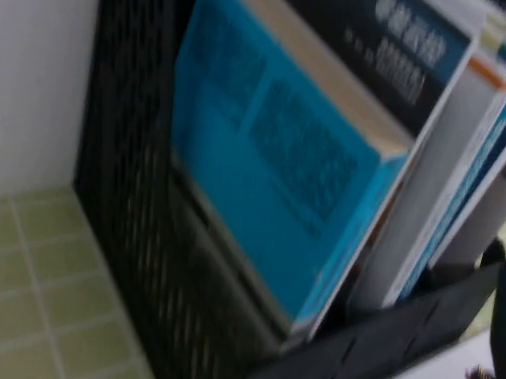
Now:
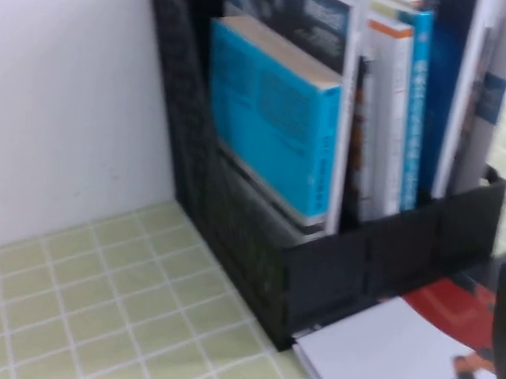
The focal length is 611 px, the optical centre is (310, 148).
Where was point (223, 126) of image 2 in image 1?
[180, 133]
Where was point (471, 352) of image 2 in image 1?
out of view
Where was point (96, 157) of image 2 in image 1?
out of view
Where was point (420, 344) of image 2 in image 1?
out of view
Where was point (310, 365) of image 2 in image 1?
out of view
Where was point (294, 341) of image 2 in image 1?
out of view
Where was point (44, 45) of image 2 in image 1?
out of view
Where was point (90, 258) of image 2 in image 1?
out of view
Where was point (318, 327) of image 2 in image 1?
out of view
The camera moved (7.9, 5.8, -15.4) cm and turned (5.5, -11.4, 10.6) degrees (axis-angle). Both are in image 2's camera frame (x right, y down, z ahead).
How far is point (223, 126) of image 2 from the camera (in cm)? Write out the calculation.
Match in image 1: (180, 133)
Lens distortion: small
With the camera's turn undone = (180, 133) rotated by (-5.5, 11.4, -10.6) degrees = (307, 204)
Shift in x = 307 - 223 = 84 px
Pixels from centre = 307 - 310 = -3 px
Depth = (focal length × move right - pixels from centre × move ahead) / shift = (611 × 7.9 - (-3) × (-15.4)) / 84 = (4826.9 - 46.2) / 84 = 4780.7 / 84 = 56.9 cm
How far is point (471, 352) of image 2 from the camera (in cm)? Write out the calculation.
Match in image 1: out of view, so can't triangulate
Estimated depth ≈ 51.7 cm
